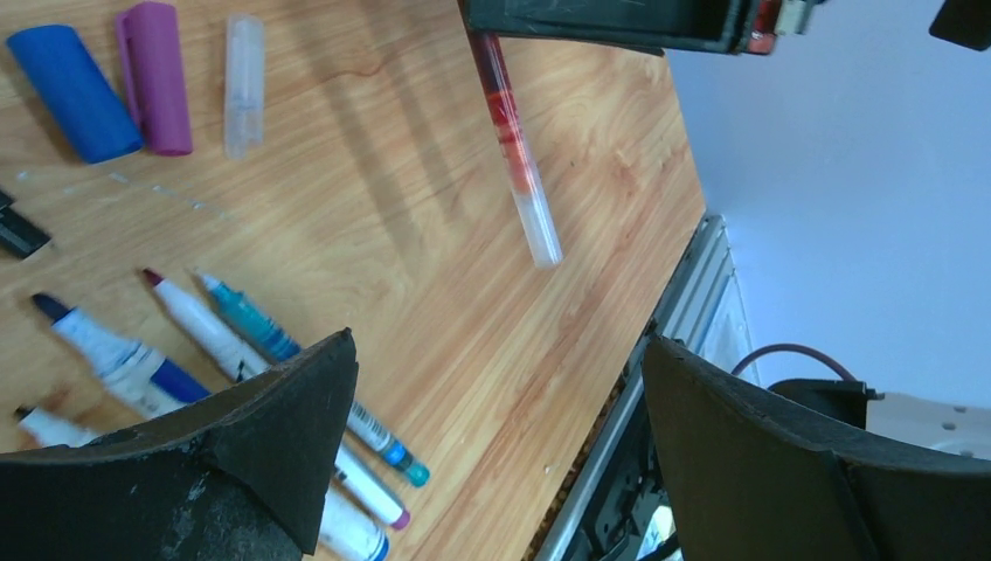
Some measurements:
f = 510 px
(1) Tell me how far the end effector's fingertips are from the blue cap at (70, 94).
A) 5 in
B) 8 in
Solution: A
(2) Give me the depth of the purple cap at (153, 76).
A) 4 in
B) 2 in
C) 6 in
D) 9 in
Solution: C
(3) Am I to the right of the uncapped pens at (206, 324), meaning I should slide left?
A) No
B) Yes
Solution: B
(4) my fingertips and the held pen at (514, 152): how far apart?
A) 5 in
B) 8 in
C) 3 in
D) 13 in
Solution: C
(5) Where does the purple cap at (153, 76) sit, left or right, with respect to the gripper?
A) left
B) right
Solution: A
